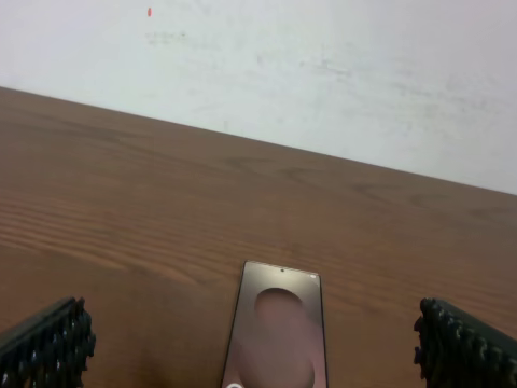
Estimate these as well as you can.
**Question:** How much left-right adjustment before the fingers are lined up with the phone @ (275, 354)?
**Answer:** 12 millimetres to the right

**Question:** i need the depth for the phone
**Answer:** 274 millimetres

**Question:** Looking through the gripper camera, what's the vertical distance between the gripper's aim line and the phone?
**Answer:** 161 millimetres down

